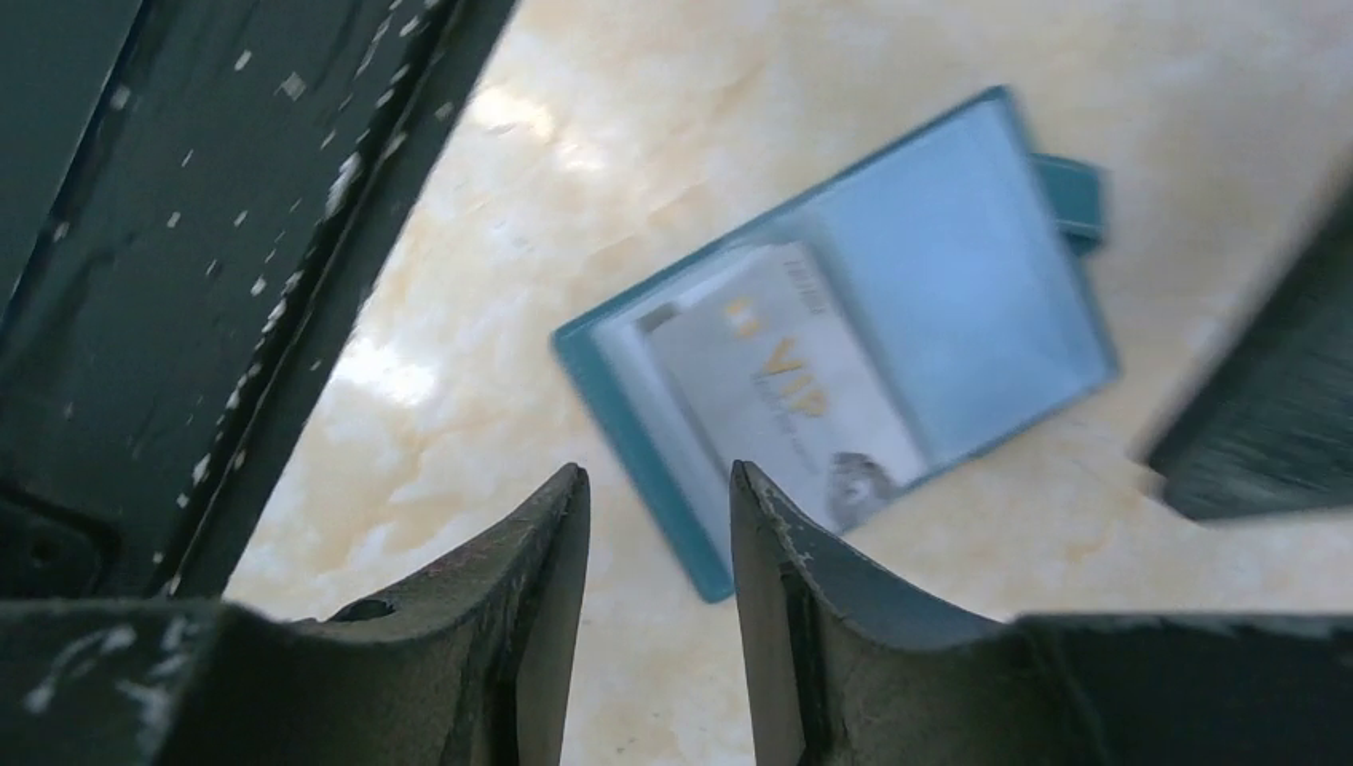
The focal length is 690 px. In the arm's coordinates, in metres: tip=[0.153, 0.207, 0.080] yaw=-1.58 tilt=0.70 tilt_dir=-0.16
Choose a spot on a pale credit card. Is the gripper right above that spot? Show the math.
Pale credit card: pixel (758, 351)
Spot straight below the gripper: (637, 421)
Offset right in the image ≈ 0.036 m
Offset up in the image ≈ 0.020 m
Image right, in the arm's axes = (cos(yaw), sin(yaw)) = (cos(-1.58), sin(-1.58)) = (-0.009, -1.000)
Image up, in the arm's axes = (-sin(yaw), cos(yaw)) = (1.000, -0.009)
Move = offset right · image right + offset up · image up = 0.036 · (-0.009, -1.000) + 0.020 · (1.000, -0.009) = (0.020, -0.036) m
New position = tip + move = (0.153, 0.207) + (0.020, -0.036) = (0.173, 0.171) m
Length of the move = √(0.020² + (-0.036)²) = 0.041 m
Lined up (within 0.02 m)? 0.041 ≥ 0.02, so no
